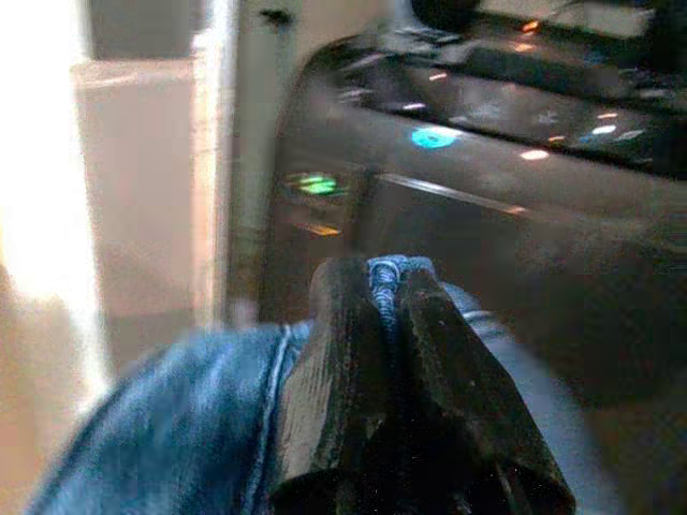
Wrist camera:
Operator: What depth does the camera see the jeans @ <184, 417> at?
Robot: Estimated at 3.4in.
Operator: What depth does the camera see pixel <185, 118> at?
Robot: Estimated at 13.7in.
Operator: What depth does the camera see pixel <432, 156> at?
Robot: Estimated at 13.7in.
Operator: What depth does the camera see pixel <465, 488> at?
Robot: Estimated at 2.3in.
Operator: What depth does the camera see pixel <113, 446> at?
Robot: Estimated at 3.3in.
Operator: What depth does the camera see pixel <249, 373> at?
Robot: Estimated at 3.6in.
